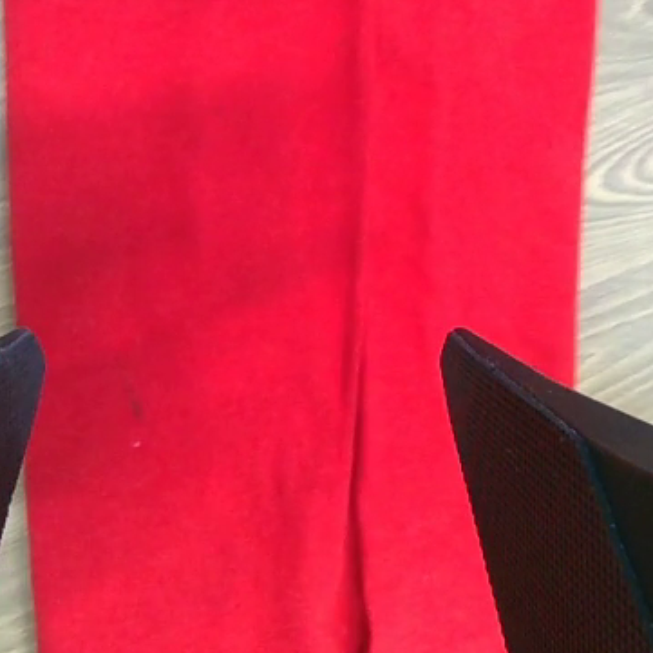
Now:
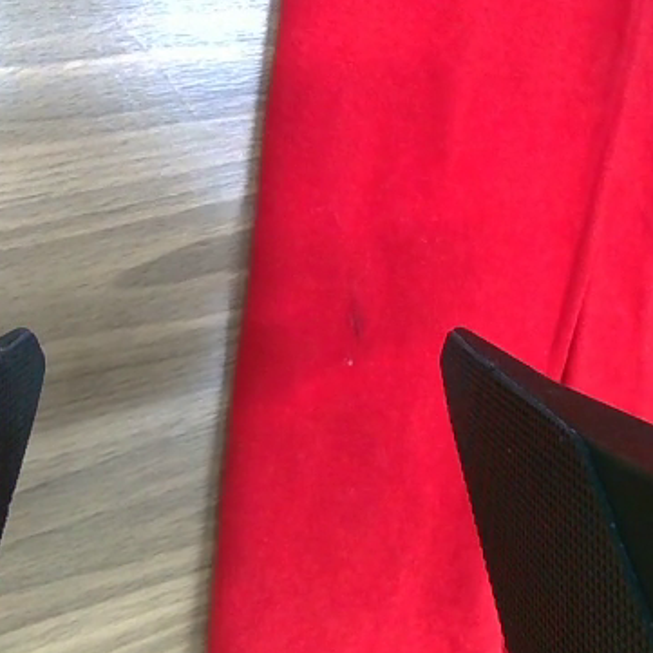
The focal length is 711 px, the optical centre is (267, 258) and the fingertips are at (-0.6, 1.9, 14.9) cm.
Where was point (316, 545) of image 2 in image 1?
[136, 611]
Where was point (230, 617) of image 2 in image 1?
out of view
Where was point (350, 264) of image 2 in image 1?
[121, 354]
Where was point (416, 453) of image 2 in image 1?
[221, 511]
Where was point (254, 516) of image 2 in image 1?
[67, 599]
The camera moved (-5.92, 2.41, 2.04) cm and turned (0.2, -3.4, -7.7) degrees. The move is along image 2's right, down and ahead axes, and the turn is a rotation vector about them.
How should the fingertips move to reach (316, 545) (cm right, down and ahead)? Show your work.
Match in image 1: (136, 611)
Lens distortion: small
Corrected for the turn = (136, 611) rotated by (-0.2, 3.4, 7.7) degrees = (133, 592)
Shift in x = 133 - 316 = -183 px
Pixels from centre = 133 - 267 = -134 px
Depth = (focal length × move right - pixels from centre × move ahead) / shift = (711 × (-5.92) - (-134) × 2.04) / (-183) = (-4209.12 - (-273.36)) / (-183) = -3935.76 / (-183) = 21.5 cm
Right of the camera = (x - centre x) × depth / focal length = (316 - 267) × 21.5 / 711 = 1.5 cm
Down from the camera = (y - centre y) × depth / focal length = (545 - 258) × 21.5 / 711 = 8.7 cm
Offset = (right, down, depth) - fingertips = (1.5, 8.7, 21.5) - (-0.6, 1.9, 14.9) = (2.1, 6.8, 6.6) cm
Would closing now pinch that exact spot? no
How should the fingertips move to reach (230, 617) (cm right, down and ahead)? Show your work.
Match in image 1: out of view, so can't triangulate
Depth ≈ 20.6 cm
Right of the camera = (x - centre x) × depth / focal length = (230 - 267) × 20.6 / 711 = -1.1 cm
Down from the camera = (y - centre y) × depth / focal length = (617 - 258) × 20.6 / 711 = 10.4 cm
Offset = (right, down, depth) - fingertips = (-1.1, 10.4, 20.6) - (-0.6, 1.9, 14.9) = (-0.5, 8.5, 5.7) cm
Would closing now pinch that exact spot? no
